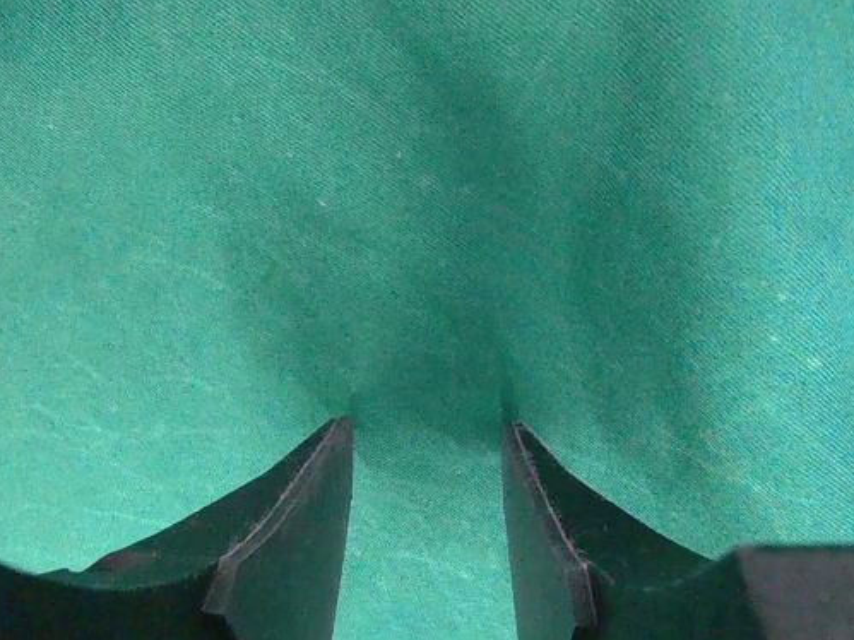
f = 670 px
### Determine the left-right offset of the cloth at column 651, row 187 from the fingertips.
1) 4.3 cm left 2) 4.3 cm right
2)

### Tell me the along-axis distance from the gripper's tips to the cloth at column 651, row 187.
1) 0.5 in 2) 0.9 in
2)

